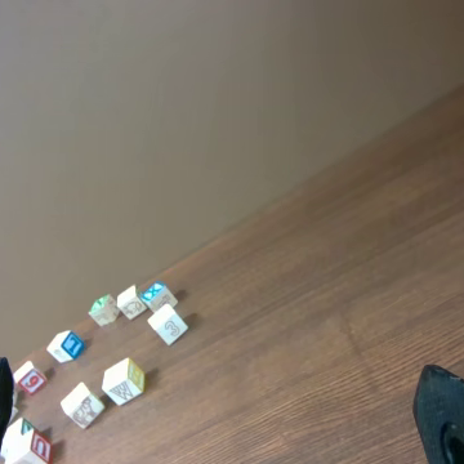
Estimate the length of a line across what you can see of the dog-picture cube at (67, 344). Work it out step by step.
True span: about 4.2 cm
Edges: (55, 357), (77, 335)
Apparent span = sqrt((77 - 55)^2 + (357 - 335)^2) = 31 px
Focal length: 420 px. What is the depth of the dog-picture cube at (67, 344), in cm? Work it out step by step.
Depth = focal length * true span / apparent span = 420 * 4.2 / 31 = 56.9 cm
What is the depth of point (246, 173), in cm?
61.1
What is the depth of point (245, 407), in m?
0.340
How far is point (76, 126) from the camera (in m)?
0.569
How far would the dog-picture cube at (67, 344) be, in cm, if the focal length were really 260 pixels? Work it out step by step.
Depth = focal length * true span / apparent span = 260 * 4.2 / 31 = 35.2 cm
